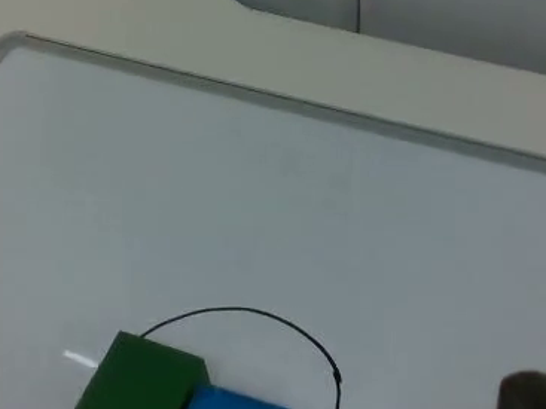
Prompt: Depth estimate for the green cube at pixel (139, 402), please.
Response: 0.445 meters

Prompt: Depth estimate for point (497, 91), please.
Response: 0.652 meters

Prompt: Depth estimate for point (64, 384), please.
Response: 0.511 meters

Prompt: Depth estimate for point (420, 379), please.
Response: 0.502 meters

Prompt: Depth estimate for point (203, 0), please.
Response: 0.745 meters

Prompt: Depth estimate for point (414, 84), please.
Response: 0.663 meters

